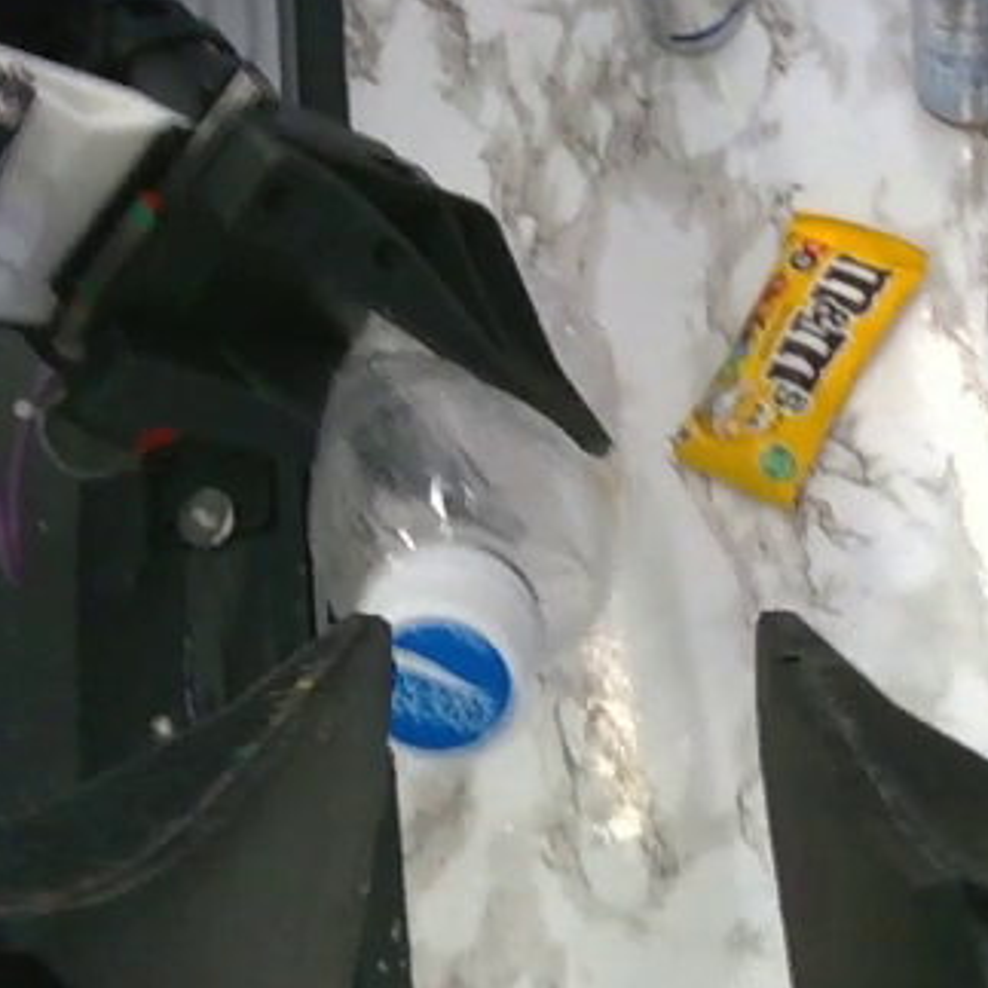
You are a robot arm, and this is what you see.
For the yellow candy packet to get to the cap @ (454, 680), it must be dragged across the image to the left.
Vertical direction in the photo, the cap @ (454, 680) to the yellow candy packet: up.
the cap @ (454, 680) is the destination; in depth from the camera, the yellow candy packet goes closer
